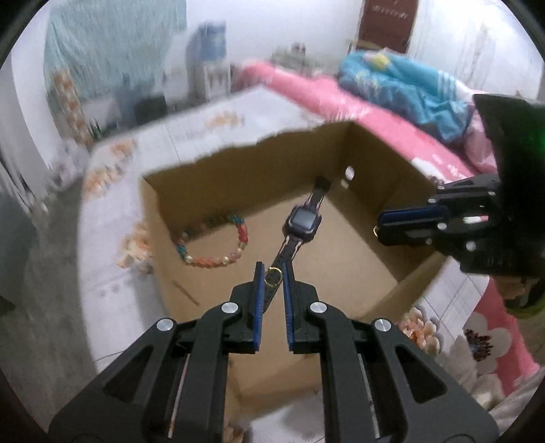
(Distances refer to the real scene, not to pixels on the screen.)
[INFO] distance between pixel column 173, row 119 and pixel column 409, row 168: 55.7 centimeters
[INFO] farther item, pixel column 177, row 234 vs pixel column 418, row 232: Pixel column 177, row 234
[INFO] real distance pixel column 177, row 234 to pixel column 418, row 232: 26.1 centimeters
[INFO] nearer item, pixel column 409, row 168 vs pixel column 307, row 154: Pixel column 409, row 168
[INFO] pixel column 307, row 154 to pixel column 163, row 315 straight line: 27.8 centimeters
